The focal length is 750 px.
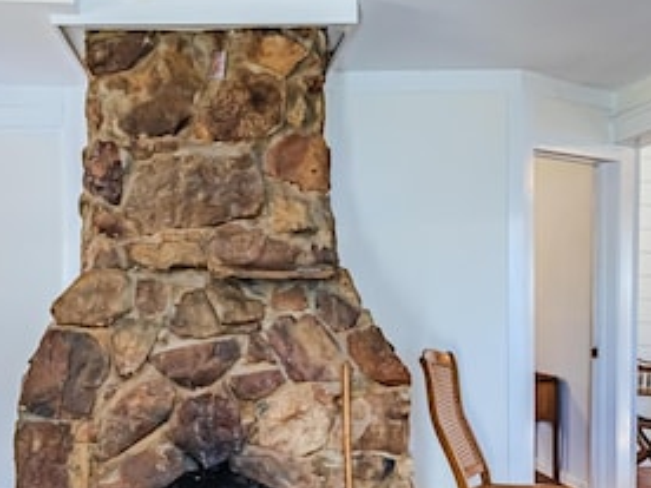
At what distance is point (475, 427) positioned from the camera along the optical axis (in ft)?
12.3

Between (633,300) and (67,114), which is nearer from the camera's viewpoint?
(67,114)

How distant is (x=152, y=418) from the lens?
8.07ft

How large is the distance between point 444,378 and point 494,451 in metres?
0.63

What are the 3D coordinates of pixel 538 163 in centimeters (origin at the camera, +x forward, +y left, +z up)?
(485, -127, 48)

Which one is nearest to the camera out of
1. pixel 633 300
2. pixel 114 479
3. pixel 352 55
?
pixel 114 479

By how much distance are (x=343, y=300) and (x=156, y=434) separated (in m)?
0.80

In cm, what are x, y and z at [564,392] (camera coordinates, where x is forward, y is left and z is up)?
(465, -138, -89)

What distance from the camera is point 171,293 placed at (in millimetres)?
2549

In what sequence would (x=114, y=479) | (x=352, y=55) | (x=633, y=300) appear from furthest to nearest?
1. (x=633, y=300)
2. (x=352, y=55)
3. (x=114, y=479)

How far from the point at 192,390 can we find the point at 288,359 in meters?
0.35

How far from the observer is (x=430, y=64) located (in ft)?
11.9

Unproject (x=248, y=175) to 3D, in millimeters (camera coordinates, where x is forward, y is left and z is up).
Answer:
(2621, 276, 236)

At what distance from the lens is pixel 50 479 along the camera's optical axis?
7.80 feet

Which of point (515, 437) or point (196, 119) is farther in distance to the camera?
point (515, 437)

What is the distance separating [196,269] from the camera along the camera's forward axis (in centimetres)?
257

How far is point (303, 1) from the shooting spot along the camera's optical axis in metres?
2.71

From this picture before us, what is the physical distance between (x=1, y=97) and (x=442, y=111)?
83.5 inches

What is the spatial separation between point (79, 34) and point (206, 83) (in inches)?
22.5

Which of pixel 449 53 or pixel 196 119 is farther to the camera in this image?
pixel 449 53

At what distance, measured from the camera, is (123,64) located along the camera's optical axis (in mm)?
2649

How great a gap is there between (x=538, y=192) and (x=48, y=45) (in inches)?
123

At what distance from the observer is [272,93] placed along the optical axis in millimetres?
2710
